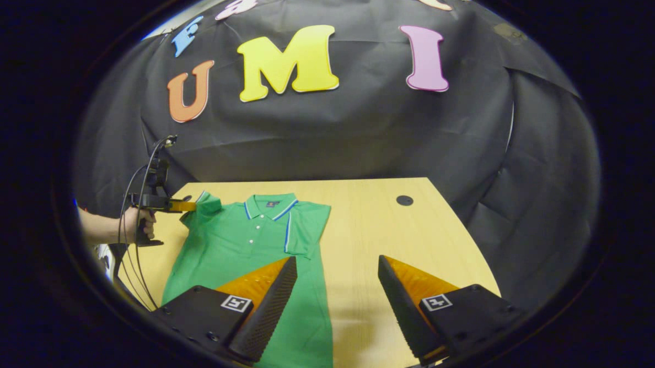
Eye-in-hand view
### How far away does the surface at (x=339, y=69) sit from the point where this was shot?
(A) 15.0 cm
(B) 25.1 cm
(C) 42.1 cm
C

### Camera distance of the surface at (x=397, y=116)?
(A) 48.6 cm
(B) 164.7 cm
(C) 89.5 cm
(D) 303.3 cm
A

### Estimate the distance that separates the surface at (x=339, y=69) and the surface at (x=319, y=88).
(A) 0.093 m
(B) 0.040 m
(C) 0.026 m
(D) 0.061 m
A

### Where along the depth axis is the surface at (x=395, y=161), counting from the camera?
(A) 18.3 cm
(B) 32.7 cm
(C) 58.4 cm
C

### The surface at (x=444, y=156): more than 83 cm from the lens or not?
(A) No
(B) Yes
A

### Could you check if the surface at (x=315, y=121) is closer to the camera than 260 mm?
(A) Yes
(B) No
B

